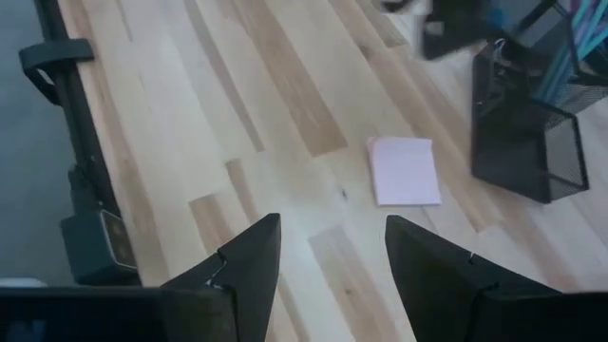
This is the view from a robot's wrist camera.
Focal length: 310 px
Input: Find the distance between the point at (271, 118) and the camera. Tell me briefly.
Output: Close to 33.6 cm.
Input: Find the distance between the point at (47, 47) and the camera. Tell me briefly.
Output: Close to 30.2 cm.
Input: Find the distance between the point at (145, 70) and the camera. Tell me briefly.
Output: Close to 32.6 cm.
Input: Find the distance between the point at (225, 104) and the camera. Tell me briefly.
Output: Close to 33.1 cm.
